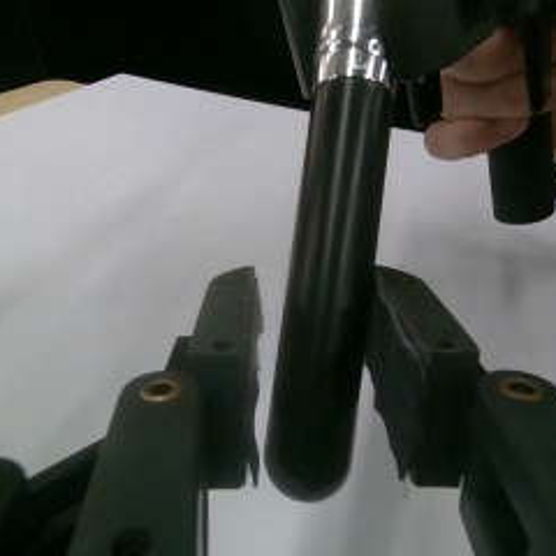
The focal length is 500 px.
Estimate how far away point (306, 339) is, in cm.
8.9
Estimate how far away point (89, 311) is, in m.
0.245
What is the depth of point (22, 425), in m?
0.189
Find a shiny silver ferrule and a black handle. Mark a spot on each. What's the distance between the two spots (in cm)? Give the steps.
Shiny silver ferrule: pixel (350, 56), depth ≈ 9.9 cm
Black handle: pixel (337, 225), depth ≈ 8.8 cm
Difference across the image ≈ 3.5 cm
Depth difference = 9.9 − 8.8 = 1.1 cm
Straight-line distance = √(difference across the image² + depth difference²) = √(3.5² + 1.1²) = 3.7 cm
